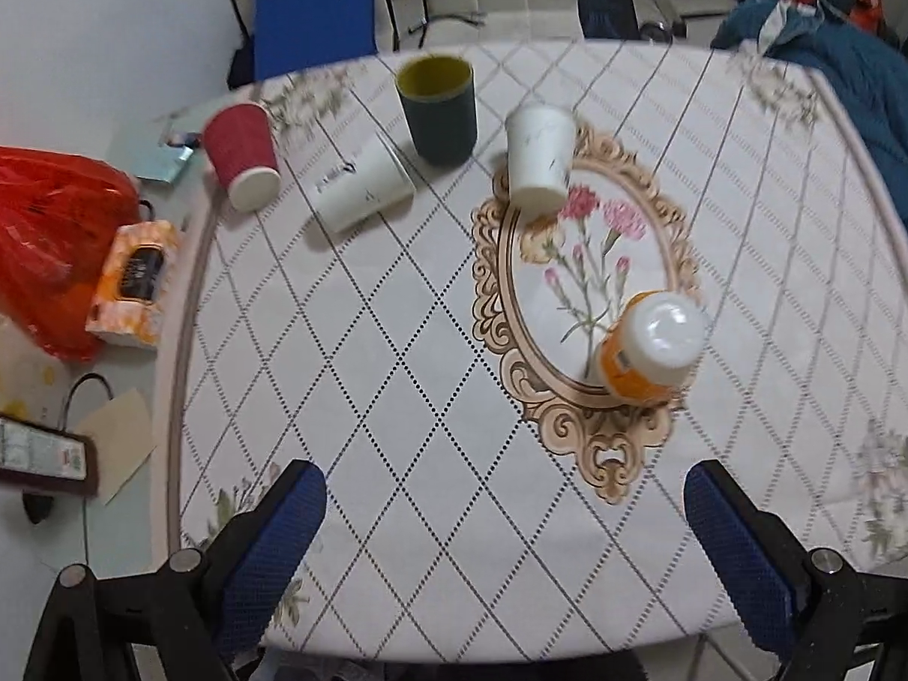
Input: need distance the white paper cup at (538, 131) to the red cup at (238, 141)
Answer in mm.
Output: 310 millimeters
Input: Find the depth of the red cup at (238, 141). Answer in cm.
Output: 39.6 centimeters
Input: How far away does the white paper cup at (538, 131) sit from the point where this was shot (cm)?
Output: 38.5 centimeters
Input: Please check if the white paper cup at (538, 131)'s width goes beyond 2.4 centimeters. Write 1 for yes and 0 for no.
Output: 1
